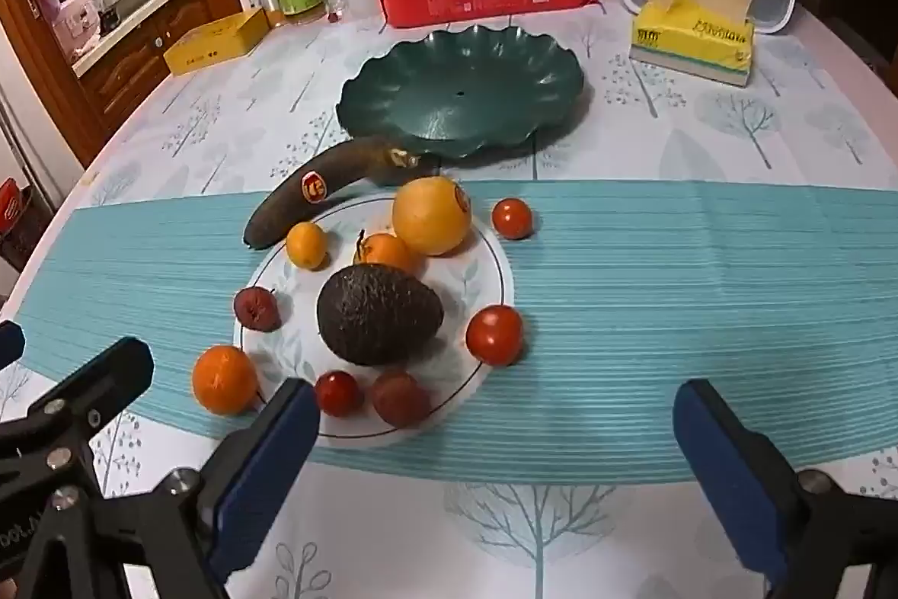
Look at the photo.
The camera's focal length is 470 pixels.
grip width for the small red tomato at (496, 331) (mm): 32
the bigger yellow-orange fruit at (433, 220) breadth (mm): 52
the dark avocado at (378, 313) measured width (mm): 72
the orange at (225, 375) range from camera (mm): 241
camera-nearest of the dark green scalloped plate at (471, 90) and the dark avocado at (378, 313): dark avocado
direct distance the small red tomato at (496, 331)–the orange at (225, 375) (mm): 168
